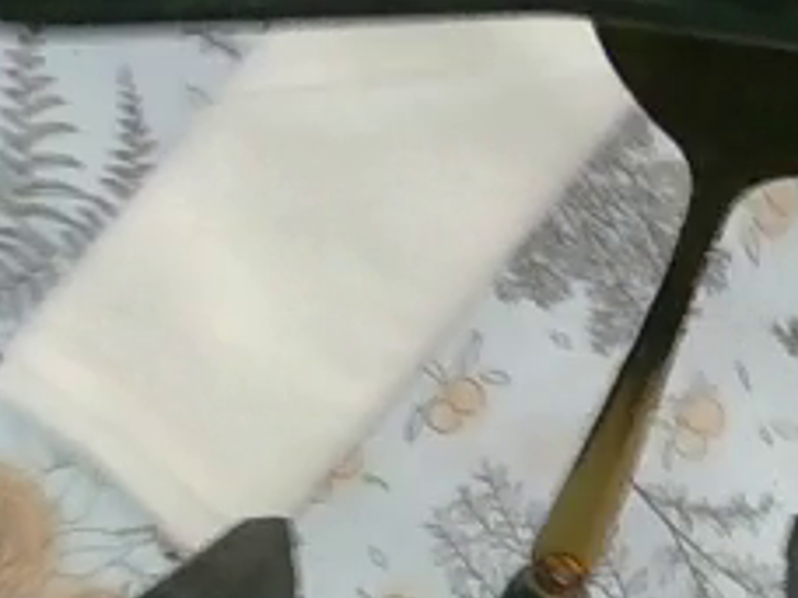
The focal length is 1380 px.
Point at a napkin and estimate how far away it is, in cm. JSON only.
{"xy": [365, 173], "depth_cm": 33.6}
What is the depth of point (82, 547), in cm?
36.4
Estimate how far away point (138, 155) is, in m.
0.360
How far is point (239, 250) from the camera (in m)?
0.339
